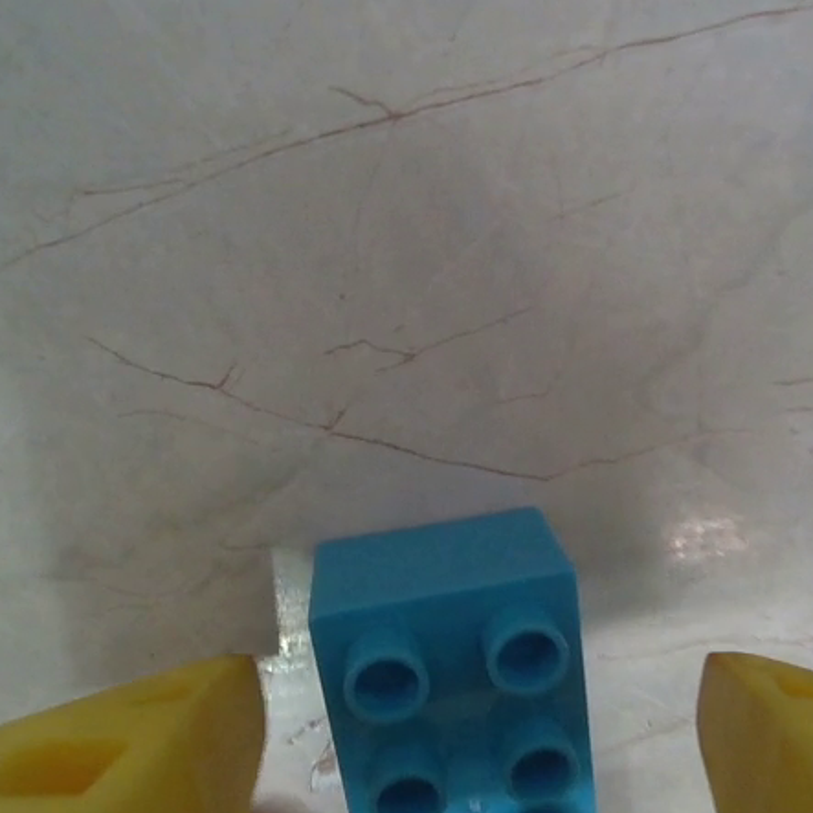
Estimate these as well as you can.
Question: How far away from the fingertips is the blue brick near column 448, row 674?
Answer: 1.0 centimeters

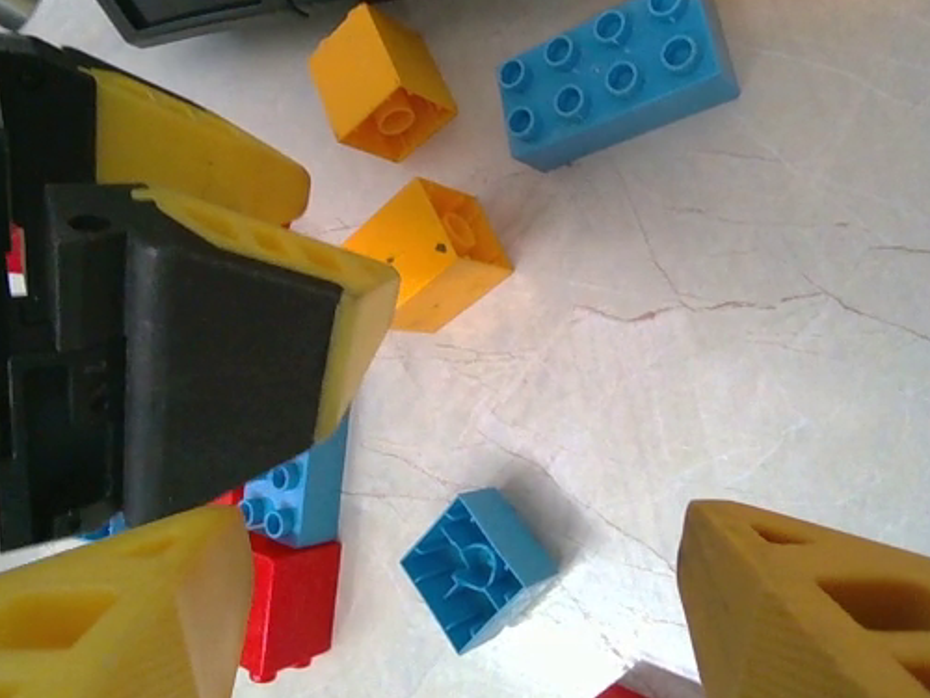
Question: How far away from the fingertips is the small blue brick?
Answer: 13.6 centimeters

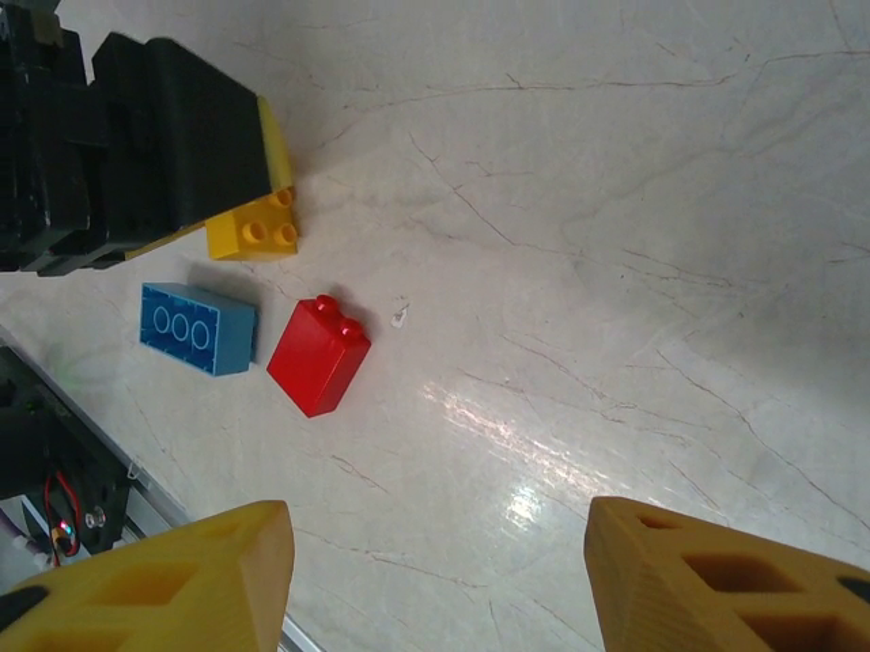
Question: How far away from the fingertips is the flat blue studded plastic brick near column 196, row 328?
Answer: 19.3 centimeters

